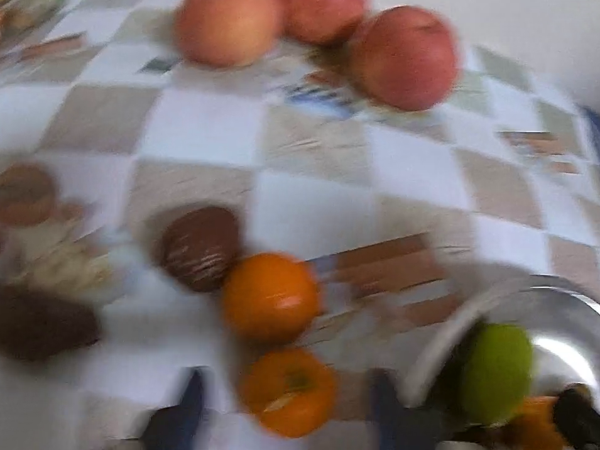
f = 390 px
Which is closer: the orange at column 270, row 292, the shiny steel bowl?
The orange is the nearer one.
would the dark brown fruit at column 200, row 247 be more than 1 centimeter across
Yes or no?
yes
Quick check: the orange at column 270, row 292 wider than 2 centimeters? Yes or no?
yes
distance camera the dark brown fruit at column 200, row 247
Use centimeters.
The depth is 15.6 centimeters.
